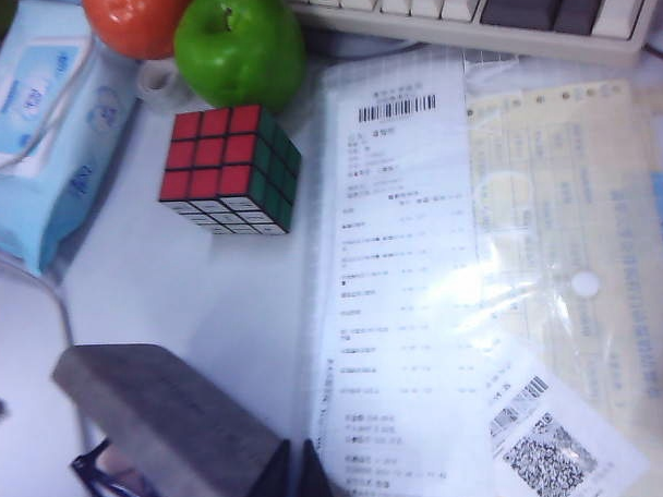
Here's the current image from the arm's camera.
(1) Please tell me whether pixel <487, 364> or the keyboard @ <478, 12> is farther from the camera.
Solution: The keyboard @ <478, 12>
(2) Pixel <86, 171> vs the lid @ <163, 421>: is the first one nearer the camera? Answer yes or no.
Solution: No
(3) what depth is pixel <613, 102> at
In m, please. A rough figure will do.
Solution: 0.26 m
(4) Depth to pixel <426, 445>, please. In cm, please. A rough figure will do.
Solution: 24 cm
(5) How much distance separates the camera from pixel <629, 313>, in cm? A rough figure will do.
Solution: 23 cm
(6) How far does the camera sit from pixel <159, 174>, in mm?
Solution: 367 mm
